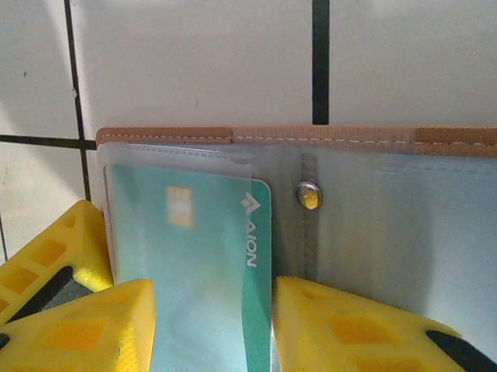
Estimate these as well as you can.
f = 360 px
Q1. To drag the teal card at 188,252 away from the little metal snap at 308,196, should I pull it rightward in the picture?
A1. no

Q2. After swapping the teal card at 188,252 with the little metal snap at 308,196, is the teal card at 188,252 on the left or right side of the little metal snap at 308,196, as seen by the camera?
A2. right

